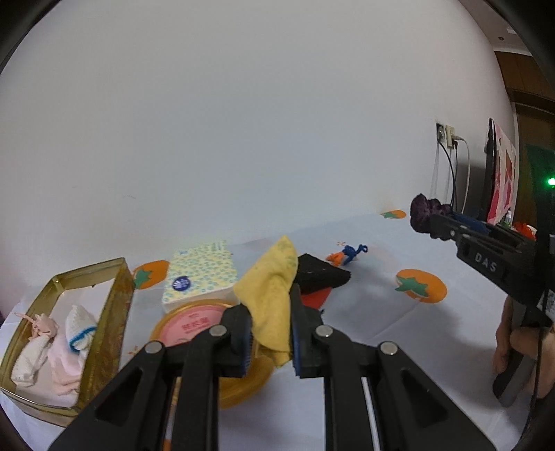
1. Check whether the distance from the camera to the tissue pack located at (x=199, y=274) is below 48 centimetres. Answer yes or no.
Yes.
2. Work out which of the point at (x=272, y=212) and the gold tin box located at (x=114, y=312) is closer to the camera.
gold tin box located at (x=114, y=312)
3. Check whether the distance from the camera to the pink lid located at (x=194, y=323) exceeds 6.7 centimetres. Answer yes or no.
Yes.
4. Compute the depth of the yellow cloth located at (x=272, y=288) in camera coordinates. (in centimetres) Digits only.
10.4
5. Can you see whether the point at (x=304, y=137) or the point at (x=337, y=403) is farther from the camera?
point at (x=304, y=137)
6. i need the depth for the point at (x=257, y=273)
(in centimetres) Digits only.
11.1
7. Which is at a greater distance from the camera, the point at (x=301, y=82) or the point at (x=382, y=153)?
point at (x=382, y=153)
